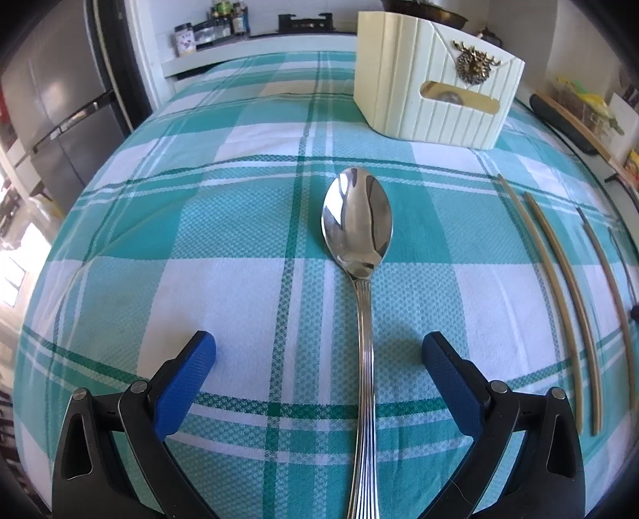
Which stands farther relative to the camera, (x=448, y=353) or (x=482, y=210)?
(x=482, y=210)

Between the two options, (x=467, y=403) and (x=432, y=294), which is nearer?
(x=467, y=403)

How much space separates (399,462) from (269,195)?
0.559ft

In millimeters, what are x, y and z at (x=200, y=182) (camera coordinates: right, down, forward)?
(-92, -65, 172)

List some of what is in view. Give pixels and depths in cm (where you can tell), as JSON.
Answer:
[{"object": "steel spoon", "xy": [358, 224], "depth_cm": 13.4}, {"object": "fridge", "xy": [60, 100]}, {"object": "green checked cloth", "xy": [224, 224], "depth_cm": 14.8}, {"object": "cream utensil holder", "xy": [435, 84], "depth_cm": 15.0}]

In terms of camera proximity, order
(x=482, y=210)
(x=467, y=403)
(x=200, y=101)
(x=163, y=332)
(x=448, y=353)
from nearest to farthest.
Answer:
(x=467, y=403) → (x=448, y=353) → (x=163, y=332) → (x=482, y=210) → (x=200, y=101)

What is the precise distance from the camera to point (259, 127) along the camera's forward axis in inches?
8.50

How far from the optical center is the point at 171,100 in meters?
0.319

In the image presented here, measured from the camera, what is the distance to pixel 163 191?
0.169 m

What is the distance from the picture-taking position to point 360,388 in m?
0.097

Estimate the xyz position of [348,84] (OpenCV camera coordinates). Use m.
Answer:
(0.048, -0.273, 0.299)

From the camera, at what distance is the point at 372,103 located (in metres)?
0.194

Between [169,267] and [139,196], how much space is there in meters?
0.098

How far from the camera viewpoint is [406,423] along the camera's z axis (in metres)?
0.088

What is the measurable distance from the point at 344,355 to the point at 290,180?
12.3cm

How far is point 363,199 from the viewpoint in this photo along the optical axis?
0.449 ft

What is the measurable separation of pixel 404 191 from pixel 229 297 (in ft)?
0.444

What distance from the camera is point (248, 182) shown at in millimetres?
169
